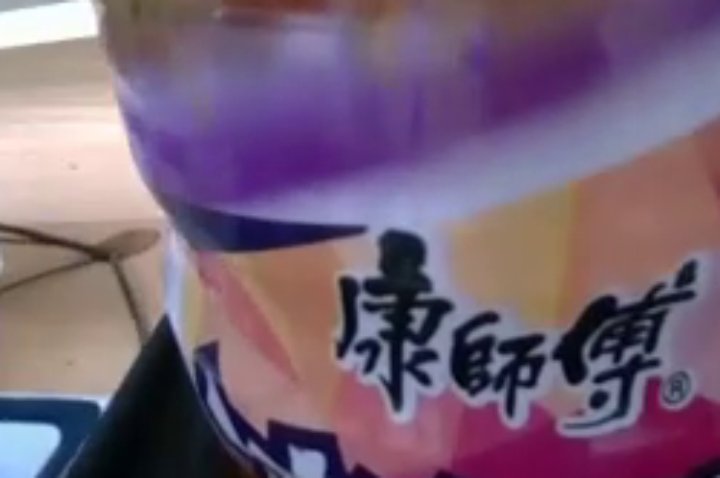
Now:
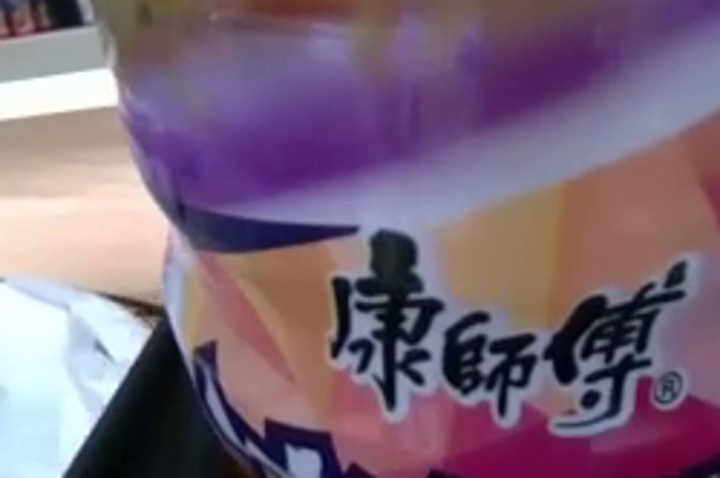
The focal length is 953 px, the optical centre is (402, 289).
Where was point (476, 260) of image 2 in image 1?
moved
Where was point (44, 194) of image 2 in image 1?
out of view
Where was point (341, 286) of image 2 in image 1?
moved
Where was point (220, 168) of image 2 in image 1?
on the gripper
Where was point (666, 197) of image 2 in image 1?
on the gripper
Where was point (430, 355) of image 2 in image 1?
moved
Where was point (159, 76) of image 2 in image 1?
on the gripper
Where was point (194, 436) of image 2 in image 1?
on the gripper
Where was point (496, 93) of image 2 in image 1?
on the gripper
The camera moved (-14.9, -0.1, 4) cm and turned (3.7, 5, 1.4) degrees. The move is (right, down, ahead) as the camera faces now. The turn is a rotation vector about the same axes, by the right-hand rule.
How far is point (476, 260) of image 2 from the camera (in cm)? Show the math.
In image 1: it moved, so can't triangulate
Depth ≈ 6.4 cm
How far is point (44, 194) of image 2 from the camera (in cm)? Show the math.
In image 1: out of view, so can't triangulate
Depth ≈ 63.1 cm
